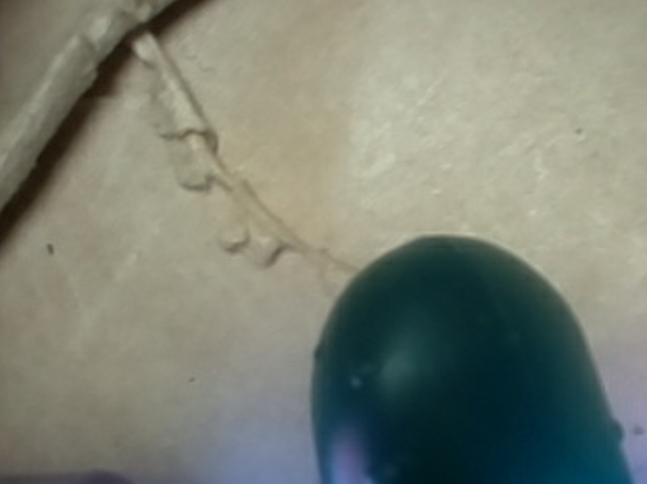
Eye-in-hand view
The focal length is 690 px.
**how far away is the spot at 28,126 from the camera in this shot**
about 7.8 centimetres

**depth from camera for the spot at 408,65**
about 7.6 centimetres

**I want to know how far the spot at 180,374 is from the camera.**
about 7.5 centimetres

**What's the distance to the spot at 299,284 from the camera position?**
about 7.4 centimetres

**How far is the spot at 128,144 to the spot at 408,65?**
about 3.2 centimetres

